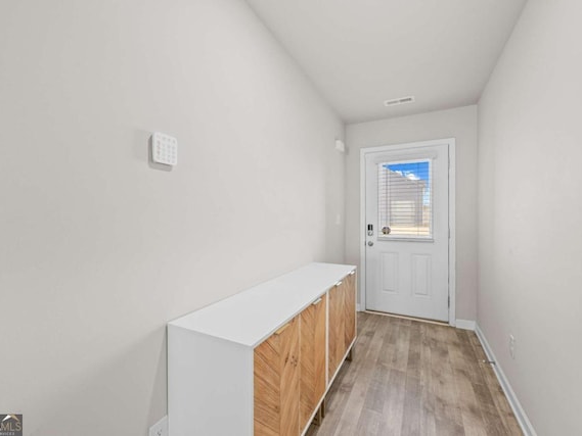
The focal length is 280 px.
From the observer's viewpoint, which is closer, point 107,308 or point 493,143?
point 107,308

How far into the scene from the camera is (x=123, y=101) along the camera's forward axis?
106 centimetres

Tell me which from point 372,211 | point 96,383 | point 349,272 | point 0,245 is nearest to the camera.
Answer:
point 0,245

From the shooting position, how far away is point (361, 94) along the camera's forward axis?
3074 mm

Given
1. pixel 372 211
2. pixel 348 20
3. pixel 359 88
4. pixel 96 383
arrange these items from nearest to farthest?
pixel 96 383, pixel 348 20, pixel 359 88, pixel 372 211

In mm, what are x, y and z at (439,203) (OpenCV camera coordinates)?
(1803, -174, 3469)

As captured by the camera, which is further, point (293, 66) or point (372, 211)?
point (372, 211)

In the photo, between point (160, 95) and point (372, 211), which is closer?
point (160, 95)

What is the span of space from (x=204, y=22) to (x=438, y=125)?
9.93 feet

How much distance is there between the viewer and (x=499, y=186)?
7.77 feet

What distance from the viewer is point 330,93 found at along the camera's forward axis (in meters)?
3.08

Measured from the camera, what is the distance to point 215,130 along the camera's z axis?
5.01 feet

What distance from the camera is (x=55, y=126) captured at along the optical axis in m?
0.86

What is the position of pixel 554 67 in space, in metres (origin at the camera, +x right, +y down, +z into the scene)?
(1.27, -0.72, 1.39)

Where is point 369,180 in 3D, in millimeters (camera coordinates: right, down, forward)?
(1060, -511, 3824)

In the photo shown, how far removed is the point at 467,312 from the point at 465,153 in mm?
1869

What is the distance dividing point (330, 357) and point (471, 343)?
190cm

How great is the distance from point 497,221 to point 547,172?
3.50ft

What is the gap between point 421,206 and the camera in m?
3.55

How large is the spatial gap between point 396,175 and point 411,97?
37.6 inches

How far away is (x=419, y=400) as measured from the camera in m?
2.00

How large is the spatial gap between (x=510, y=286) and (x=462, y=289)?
1.46m

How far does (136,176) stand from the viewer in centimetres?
111
